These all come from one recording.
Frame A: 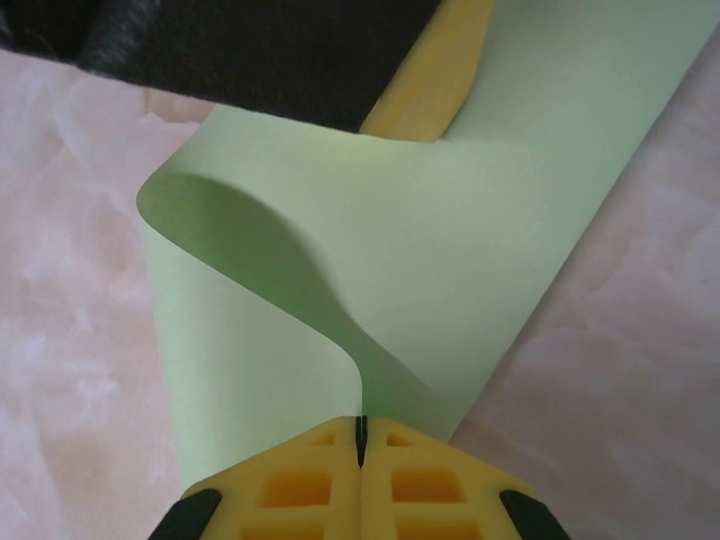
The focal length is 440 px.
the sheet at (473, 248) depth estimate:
3.8 inches
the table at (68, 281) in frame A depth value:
5.3 inches
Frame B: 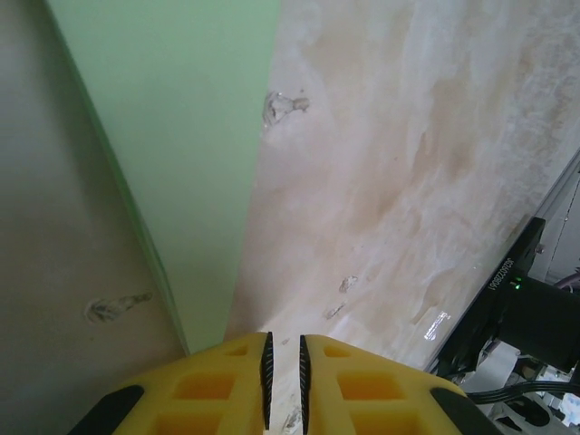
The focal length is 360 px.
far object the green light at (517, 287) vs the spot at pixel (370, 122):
The green light at (517, 287)
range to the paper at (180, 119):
2.5 inches
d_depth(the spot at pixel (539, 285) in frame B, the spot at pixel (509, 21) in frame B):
5.8 inches
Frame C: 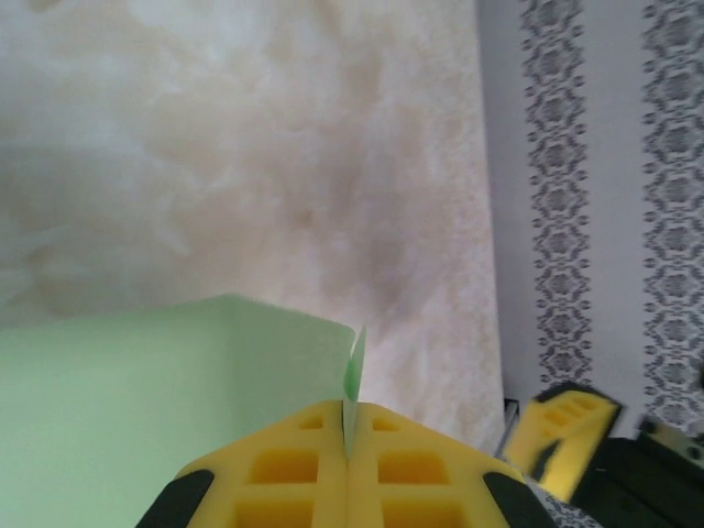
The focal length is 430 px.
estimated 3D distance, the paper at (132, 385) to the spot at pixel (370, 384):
6.9 inches
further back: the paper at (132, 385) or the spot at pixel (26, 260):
The paper at (132, 385)
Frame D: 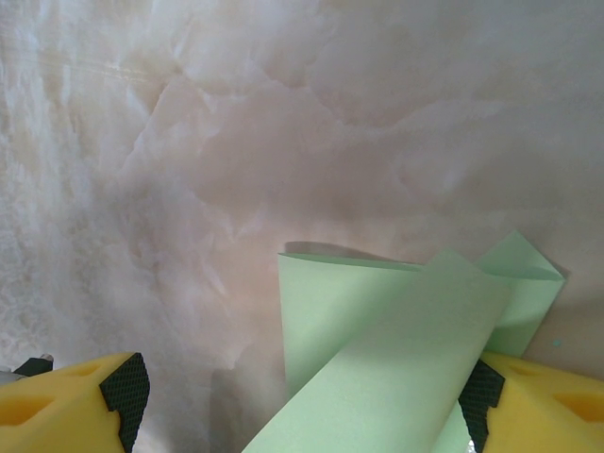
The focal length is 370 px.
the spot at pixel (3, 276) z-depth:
16.4 inches
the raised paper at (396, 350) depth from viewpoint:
3.7 inches
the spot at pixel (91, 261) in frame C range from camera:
5.7 inches
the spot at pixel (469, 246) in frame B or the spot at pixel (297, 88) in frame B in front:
The spot at pixel (297, 88) in frame B
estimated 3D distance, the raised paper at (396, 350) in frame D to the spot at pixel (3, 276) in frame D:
19.1 inches
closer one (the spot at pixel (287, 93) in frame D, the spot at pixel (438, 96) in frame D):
The spot at pixel (438, 96) in frame D
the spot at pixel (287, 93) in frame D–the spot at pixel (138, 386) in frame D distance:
3.7 inches
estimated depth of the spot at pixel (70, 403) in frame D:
2.6 inches
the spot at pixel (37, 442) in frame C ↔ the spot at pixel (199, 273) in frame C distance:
3.1 inches
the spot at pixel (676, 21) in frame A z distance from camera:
3.5 inches
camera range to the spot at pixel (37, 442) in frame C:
5.1 inches
